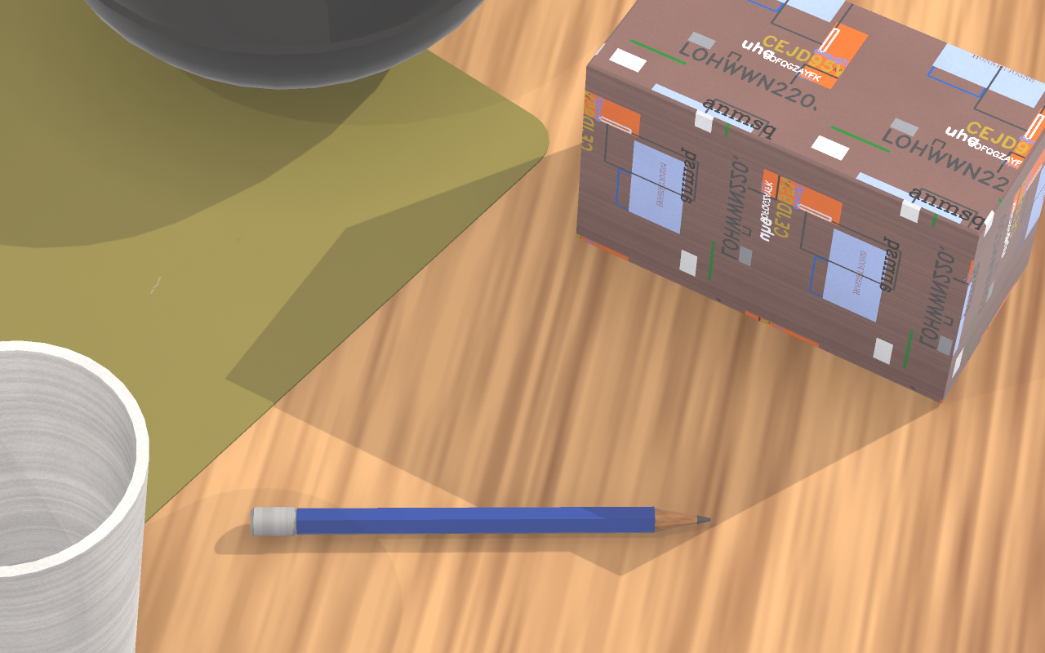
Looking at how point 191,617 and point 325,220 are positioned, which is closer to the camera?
point 191,617

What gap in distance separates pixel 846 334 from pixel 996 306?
47 mm

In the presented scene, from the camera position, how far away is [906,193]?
816 millimetres

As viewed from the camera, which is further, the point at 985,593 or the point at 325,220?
the point at 325,220

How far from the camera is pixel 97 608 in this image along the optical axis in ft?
2.444

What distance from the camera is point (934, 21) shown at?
960 millimetres

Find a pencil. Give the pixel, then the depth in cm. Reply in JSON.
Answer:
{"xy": [465, 520], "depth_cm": 83.0}

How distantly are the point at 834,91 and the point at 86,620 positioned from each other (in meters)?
0.253

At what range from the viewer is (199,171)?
2.997 ft

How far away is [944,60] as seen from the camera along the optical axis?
847mm

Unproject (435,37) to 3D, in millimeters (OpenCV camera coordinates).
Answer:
(-26, -85, 900)

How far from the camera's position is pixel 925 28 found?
0.959 meters

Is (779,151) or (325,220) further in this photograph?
(325,220)

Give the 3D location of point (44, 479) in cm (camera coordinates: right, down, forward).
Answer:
(-12.3, 3.9, 78.6)

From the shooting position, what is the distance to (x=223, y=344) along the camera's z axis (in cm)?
87.4

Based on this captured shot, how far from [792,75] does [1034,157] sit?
0.070 metres

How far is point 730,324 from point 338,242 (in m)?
0.117

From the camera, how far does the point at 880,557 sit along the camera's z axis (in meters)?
0.835
